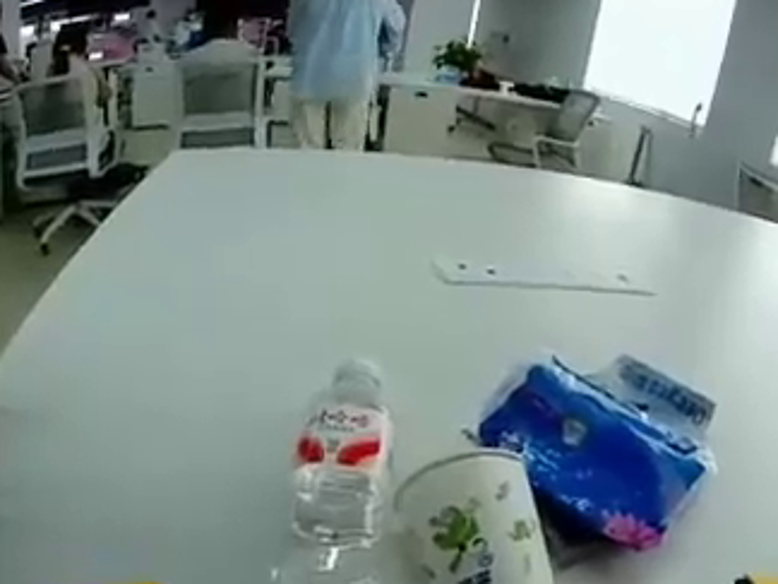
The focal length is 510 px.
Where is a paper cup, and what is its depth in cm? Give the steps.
Location: (467, 508)
Endpoints: (415, 562), (538, 528)
Apparent size = sqrt((538 - 415)**2 + (562 - 528)**2) = 128 px
Actual size ~ 6.1 cm
Depth = focal length * actual size / apparent size = 510 * 6.1 / 128 = 24.3 cm
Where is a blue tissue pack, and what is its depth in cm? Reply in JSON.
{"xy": [611, 441], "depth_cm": 30.1}
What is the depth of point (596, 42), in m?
4.040
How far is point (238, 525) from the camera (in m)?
0.264
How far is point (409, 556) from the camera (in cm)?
27.1
